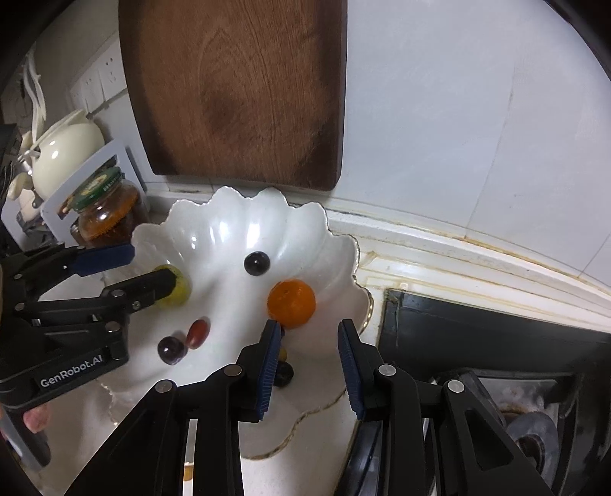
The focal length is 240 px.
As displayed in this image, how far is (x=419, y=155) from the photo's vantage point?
19.0 cm

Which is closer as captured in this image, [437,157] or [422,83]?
[422,83]

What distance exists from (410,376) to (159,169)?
355 millimetres

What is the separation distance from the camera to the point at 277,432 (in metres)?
0.122

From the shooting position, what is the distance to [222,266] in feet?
0.893

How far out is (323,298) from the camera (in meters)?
0.223

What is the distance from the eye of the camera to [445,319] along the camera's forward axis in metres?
0.220

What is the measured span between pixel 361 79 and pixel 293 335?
24.0 centimetres

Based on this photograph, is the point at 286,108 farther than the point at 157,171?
No

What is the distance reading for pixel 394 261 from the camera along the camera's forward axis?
0.910 feet

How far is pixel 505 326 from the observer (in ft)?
0.663

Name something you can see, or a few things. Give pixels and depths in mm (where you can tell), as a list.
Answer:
- green grape (180,292): 224 mm
- cream teapot (65,153)
- green lid (98,189)
- white scalloped plate (229,229): 283 mm
- dark grape (257,262): 250 mm
- red grape (198,333): 204 mm

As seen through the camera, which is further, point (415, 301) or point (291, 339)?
point (415, 301)

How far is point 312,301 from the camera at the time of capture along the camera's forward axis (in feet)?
0.684

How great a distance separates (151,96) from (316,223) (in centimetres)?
25.2

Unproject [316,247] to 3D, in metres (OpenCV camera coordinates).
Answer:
(0.008, -0.015, 0.245)

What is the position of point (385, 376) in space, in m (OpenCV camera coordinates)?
(0.027, 0.041, 0.075)

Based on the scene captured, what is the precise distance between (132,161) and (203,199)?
0.588 feet
